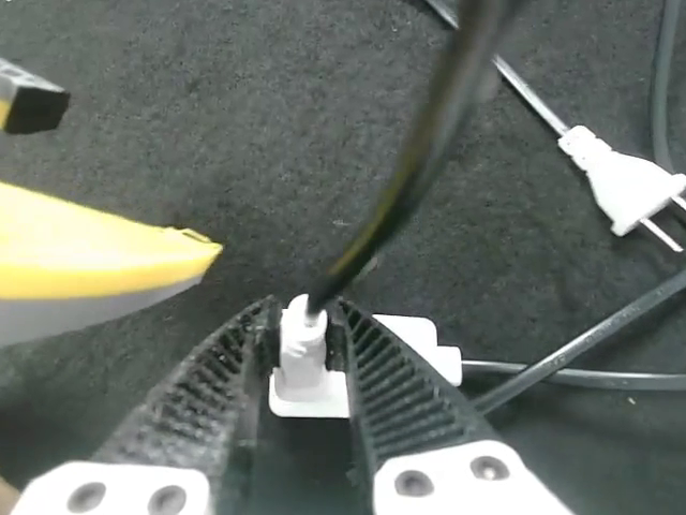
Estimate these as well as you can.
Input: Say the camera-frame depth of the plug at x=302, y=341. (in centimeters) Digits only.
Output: 11.9
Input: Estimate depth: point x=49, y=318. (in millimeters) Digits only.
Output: 84
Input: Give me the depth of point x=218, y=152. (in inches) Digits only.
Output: 7.3
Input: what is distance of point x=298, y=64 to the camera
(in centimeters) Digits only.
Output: 19.2
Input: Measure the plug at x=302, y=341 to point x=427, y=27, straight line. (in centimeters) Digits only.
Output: 13.7
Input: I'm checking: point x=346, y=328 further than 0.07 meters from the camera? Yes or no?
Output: yes
